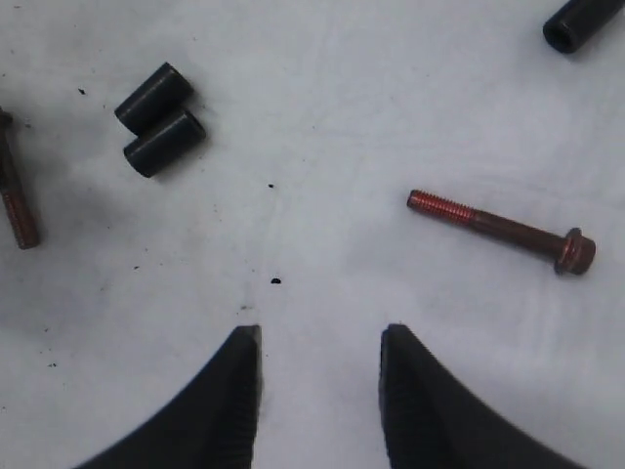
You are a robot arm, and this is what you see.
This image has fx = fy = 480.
**Question:** camera-to-pixel (412, 193) minus camera-to-pixel (441, 411), in mm? Roughly is fine. Tell me briefly.
**Answer:** About 136mm further away.

**Question:** Guess how far pixel (226, 178) is from the lens. I need it in mm. Roughly is fine. Tell me briefly.
**Answer:** Maybe 224mm.

**Question:** How far away from the viewer does the single sleeve located at (583, 19) sit, in mm? Roughly is fine. Tell me briefly.
**Answer:** It's 195mm away.

**Question:** Camera distance of pixel (420, 291), in mm? Roughly is fine. Tell me briefly.
**Answer:** I'd say 210mm.

**Question:** For this image, is pixel (129, 154) less than 330mm away from the camera? Answer yes or no.
**Answer:** yes

**Question:** From where this photo was taken, how far away is pixel (427, 415), in mm? Roughly is fine. Tell me briefly.
**Answer:** 73mm, roughly.

**Question:** distance from camera to pixel (482, 240), in mm? Roughly is fine. Tell me briefly.
**Answer:** The camera is 208mm from pixel (482, 240).

